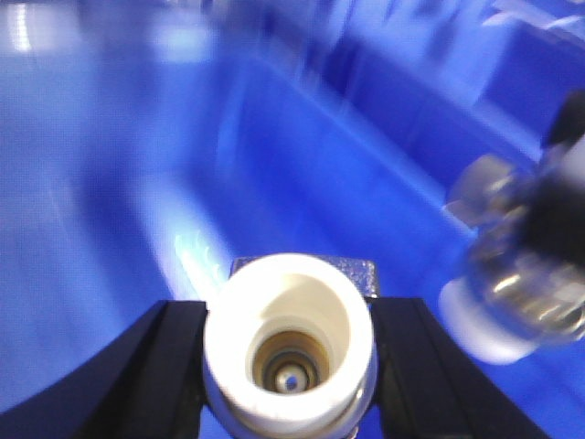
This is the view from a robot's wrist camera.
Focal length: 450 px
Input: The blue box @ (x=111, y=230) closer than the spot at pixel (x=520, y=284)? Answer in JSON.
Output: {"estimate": false}
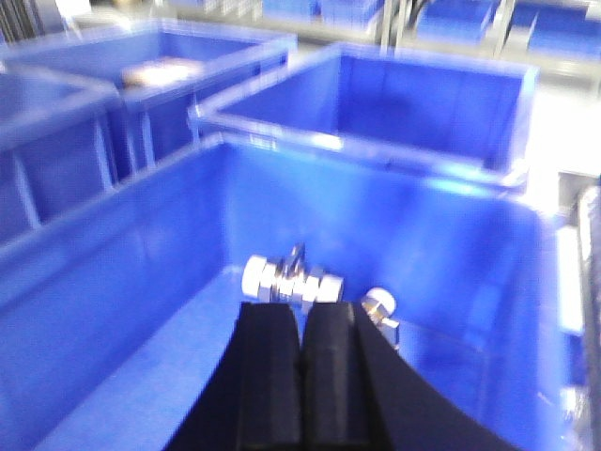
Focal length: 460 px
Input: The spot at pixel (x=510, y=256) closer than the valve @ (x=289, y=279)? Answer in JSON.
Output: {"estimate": true}
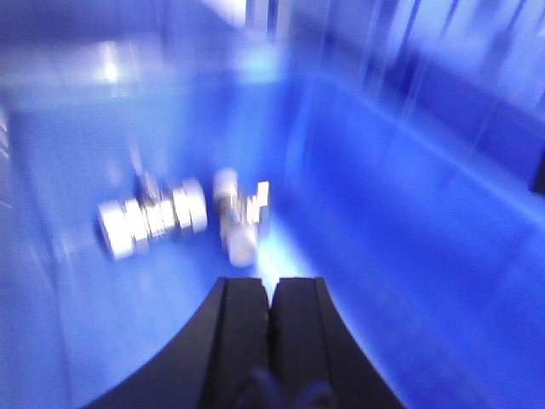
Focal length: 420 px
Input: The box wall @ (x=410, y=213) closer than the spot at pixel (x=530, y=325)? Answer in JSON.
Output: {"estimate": false}
